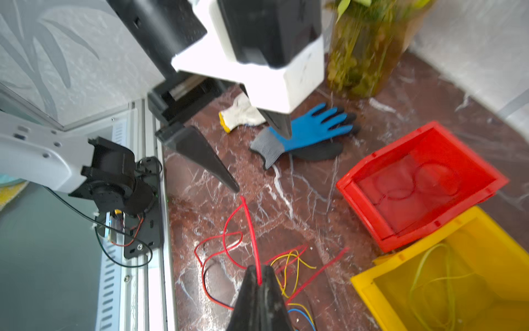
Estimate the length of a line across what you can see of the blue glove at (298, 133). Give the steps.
Physical span ~ 20.4 cm
Edges: (257, 152), (344, 113)
Span in the image = sqrt((344 - 257)**2 + (152 - 113)**2) = 95 px
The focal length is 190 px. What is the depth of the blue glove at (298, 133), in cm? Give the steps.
Depth = focal length * physical span / span in the image = 190 * 20.4 / 95 = 40.8 cm
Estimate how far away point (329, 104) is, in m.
0.455
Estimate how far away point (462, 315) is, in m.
0.254
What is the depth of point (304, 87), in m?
0.083
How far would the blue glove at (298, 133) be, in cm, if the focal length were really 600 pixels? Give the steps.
Depth = focal length * physical span / span in the image = 600 * 20.4 / 95 = 128.8 cm
